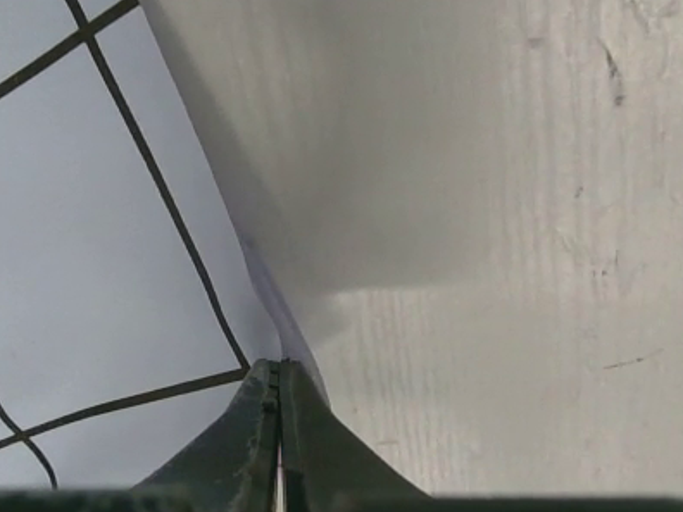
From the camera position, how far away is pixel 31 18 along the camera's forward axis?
0.474 ft

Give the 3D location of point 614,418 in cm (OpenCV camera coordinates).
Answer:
(6.9, 4.1, 17.3)

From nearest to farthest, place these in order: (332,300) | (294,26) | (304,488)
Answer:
(304,488), (294,26), (332,300)

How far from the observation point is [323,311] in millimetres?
169

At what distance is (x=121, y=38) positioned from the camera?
145mm

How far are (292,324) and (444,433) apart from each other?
52 millimetres

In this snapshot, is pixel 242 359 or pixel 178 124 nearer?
pixel 178 124

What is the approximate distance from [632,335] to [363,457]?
3.85 inches

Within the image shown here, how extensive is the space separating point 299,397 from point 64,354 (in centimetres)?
9.9

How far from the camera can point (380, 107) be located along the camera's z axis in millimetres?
146

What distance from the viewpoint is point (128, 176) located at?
6.25 inches

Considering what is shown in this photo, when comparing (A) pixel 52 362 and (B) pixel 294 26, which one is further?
(A) pixel 52 362

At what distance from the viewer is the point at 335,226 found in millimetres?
159

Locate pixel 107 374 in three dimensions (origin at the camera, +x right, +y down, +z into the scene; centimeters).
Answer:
(-6.7, 3.4, 18.6)

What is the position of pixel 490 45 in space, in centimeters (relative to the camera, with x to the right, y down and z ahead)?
(2.9, -4.2, 13.8)

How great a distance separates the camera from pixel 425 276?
162 mm

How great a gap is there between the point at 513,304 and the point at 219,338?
0.075 metres

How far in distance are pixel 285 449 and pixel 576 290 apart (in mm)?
92

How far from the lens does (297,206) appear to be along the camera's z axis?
15.7 cm

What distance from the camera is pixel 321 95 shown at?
14.6 cm

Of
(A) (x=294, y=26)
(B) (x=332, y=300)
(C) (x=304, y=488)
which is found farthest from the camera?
(B) (x=332, y=300)

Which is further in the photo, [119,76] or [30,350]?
[30,350]
